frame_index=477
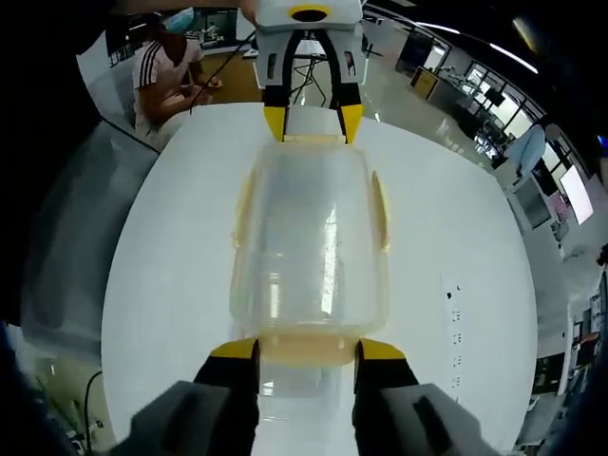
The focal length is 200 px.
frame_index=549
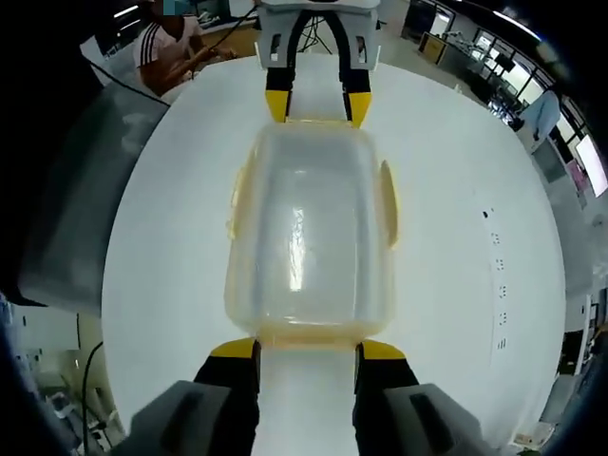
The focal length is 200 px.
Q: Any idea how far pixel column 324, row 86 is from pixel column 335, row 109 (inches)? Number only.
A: 3.4
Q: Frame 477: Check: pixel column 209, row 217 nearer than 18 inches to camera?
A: yes
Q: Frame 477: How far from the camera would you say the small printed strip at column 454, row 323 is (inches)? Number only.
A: 10.2
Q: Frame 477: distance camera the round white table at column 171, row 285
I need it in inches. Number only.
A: 9.0
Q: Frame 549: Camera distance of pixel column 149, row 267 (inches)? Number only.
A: 7.4
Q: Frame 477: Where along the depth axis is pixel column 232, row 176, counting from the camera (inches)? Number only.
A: 12.5
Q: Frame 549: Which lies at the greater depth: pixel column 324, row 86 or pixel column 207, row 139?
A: pixel column 324, row 86
